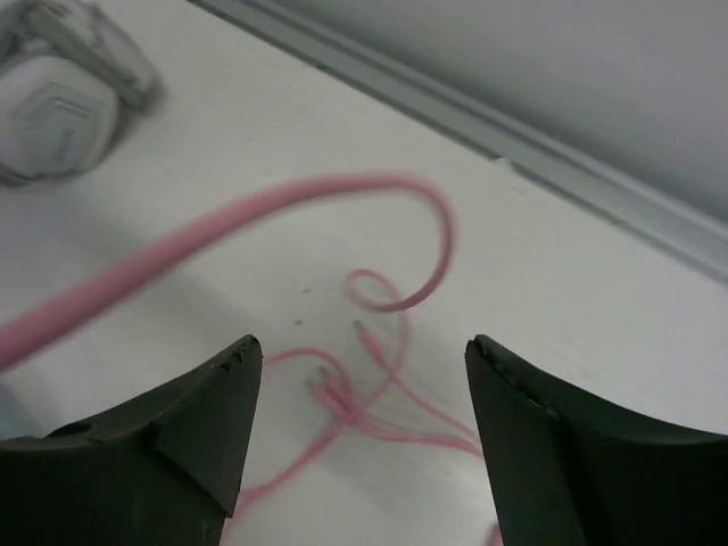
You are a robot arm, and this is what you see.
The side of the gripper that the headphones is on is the left.
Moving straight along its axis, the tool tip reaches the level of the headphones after 289mm.
